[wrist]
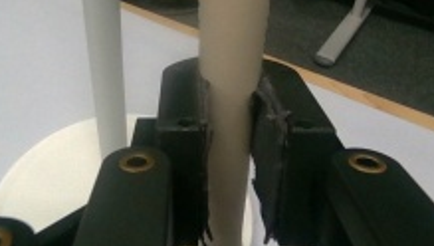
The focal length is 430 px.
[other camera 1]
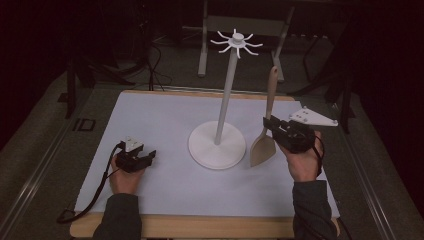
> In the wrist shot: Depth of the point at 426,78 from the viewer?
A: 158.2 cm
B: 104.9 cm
A
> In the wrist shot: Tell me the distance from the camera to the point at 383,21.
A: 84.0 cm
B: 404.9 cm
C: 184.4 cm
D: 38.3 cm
C
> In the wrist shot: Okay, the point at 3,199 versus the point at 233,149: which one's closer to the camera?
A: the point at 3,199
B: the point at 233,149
B
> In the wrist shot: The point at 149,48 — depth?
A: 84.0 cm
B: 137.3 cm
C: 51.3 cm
C
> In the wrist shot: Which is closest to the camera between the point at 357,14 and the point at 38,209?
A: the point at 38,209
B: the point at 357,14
A
